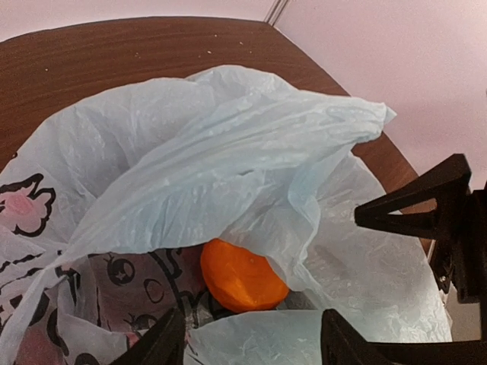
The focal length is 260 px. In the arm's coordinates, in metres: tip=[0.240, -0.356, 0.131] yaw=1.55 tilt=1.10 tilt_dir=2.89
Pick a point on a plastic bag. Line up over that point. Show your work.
Plastic bag: pixel (190, 178)
Where the gripper would land: (207, 331)
Error right in the picture ≈ -0.031 m
Error up in the picture ≈ 0.067 m
Picture right, in the arm's axes = (cos(yaw), sin(yaw)) = (cos(1.55), sin(1.55)) = (0.021, 1.000)
Picture up, in the arm's axes = (-sin(yaw), cos(yaw)) = (-1.000, 0.021)
Move = error right * picture right + error up * picture up = -0.031 * (0.021, 1.000) + 0.067 * (-1.000, 0.021) = (-0.068, -0.030) m
Target = tip + move = (0.240, -0.356) + (-0.068, -0.030) = (0.172, -0.386) m
Distance to move = sqrt((-0.068)^2 + (-0.030)^2) = 0.074 m
Lined up already (within 0.02 m)? 0.074 >= 0.02, so no
